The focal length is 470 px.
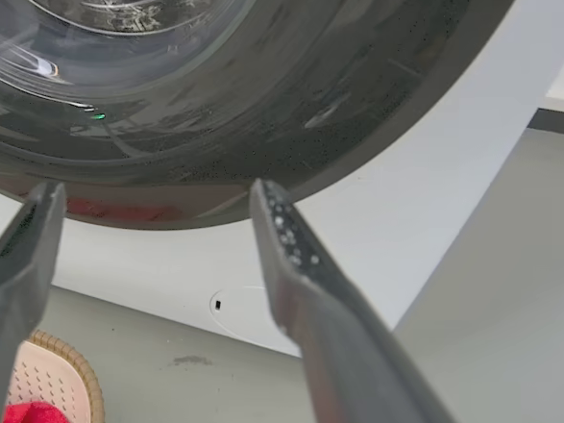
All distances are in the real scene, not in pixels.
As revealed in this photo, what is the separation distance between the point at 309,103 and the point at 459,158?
119 mm

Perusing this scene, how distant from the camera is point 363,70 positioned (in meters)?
0.240

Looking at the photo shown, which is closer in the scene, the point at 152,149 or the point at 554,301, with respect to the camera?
the point at 152,149

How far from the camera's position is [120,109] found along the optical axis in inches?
12.59

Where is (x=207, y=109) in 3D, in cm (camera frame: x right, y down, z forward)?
(-4.6, -6.4, 29.5)

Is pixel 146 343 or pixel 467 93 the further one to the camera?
pixel 146 343

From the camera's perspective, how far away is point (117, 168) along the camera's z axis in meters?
0.331

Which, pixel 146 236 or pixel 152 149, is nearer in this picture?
pixel 152 149

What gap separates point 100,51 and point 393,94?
214 mm

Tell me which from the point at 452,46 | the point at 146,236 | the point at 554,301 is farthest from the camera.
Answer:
the point at 554,301

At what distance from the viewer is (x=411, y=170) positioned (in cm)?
34.5

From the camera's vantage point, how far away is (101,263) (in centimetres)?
50.1

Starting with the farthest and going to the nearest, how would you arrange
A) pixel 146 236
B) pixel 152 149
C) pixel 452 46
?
pixel 146 236 → pixel 152 149 → pixel 452 46

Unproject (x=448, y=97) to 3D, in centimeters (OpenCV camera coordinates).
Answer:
(9.2, -6.6, 29.8)

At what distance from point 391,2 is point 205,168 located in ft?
0.484

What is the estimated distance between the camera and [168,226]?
13.91 inches

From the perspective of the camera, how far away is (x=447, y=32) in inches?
8.56

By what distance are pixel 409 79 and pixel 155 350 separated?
439 millimetres

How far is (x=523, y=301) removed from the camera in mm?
678

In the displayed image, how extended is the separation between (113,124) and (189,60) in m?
0.074

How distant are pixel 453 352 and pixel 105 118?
480 millimetres

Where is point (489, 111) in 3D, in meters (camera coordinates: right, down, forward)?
(0.115, -0.058, 0.304)

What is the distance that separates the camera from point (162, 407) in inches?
20.15
